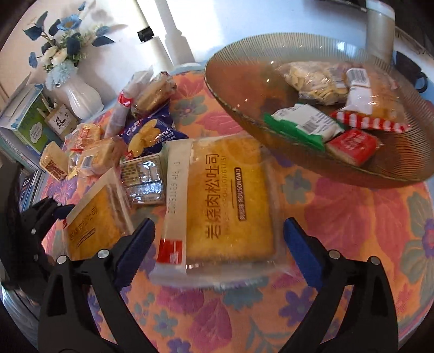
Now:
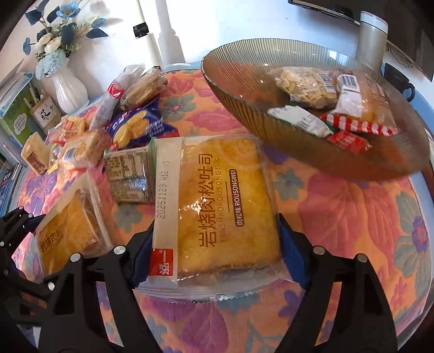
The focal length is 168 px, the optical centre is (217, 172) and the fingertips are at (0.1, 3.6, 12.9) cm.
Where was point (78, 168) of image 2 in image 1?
[96, 174]
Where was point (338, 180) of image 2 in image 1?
[347, 185]
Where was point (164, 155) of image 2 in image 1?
[175, 156]
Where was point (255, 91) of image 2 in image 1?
[263, 90]
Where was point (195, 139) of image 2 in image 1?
[203, 140]
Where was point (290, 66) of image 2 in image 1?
[298, 61]
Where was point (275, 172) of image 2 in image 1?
[283, 175]
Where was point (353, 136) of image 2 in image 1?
[363, 134]
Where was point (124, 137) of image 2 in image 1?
[138, 146]
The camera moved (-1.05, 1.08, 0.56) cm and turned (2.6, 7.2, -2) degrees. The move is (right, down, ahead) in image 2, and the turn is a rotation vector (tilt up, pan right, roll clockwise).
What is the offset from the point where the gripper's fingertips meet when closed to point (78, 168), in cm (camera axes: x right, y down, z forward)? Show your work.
Match in image 1: (96, 174)
Lens distortion: too large to triangulate
Depth by eye ~ 18.7 cm
Right of the camera ~ -20.8 cm
Down from the camera ~ -0.7 cm
Offset = (right, down, depth) - fingertips = (-20.8, -0.7, 18.7) - (0.1, 3.6, 12.9) = (-20.9, -4.3, 5.8) cm
Would closing now pinch that exact spot? no
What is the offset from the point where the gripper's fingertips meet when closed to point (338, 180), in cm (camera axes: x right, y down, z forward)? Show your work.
Match in image 1: (347, 185)
Lens distortion: too large to triangulate
Depth by eye ~ 12.8 cm
Right of the camera ~ 11.5 cm
Down from the camera ~ 0.8 cm
Offset = (right, down, depth) - fingertips = (11.5, 0.8, 12.8) - (0.1, 3.6, 12.9) = (11.4, -2.8, -0.1) cm
Would closing now pinch that exact spot? no
